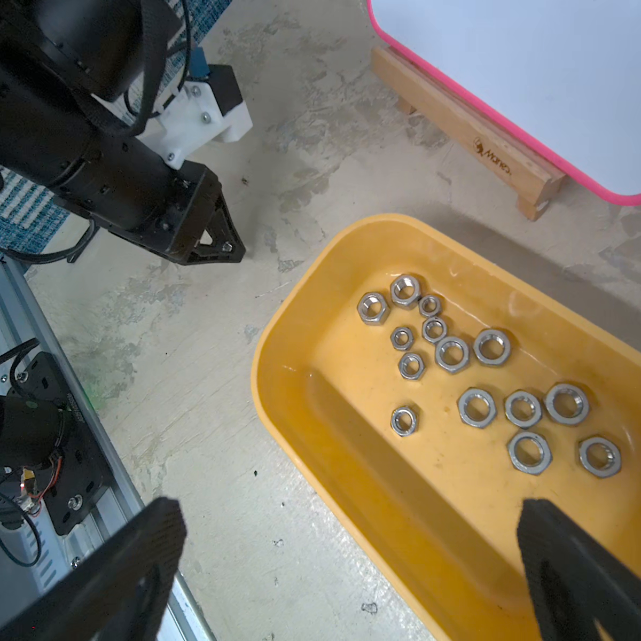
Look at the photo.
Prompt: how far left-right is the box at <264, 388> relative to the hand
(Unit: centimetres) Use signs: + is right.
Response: -6.3

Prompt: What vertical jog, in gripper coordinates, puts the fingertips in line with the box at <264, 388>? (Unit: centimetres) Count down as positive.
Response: 6.9

